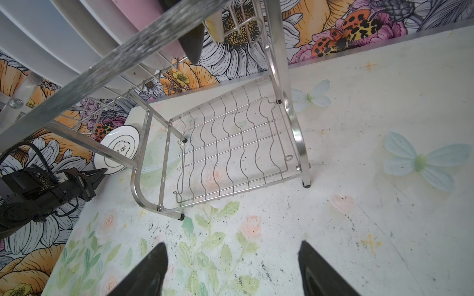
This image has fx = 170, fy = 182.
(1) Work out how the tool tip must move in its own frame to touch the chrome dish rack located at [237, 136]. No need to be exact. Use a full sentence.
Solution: The hand-frame displacement from the fingertips to the chrome dish rack located at [237, 136] is 11 millimetres right, 73 millimetres down and 364 millimetres forward.
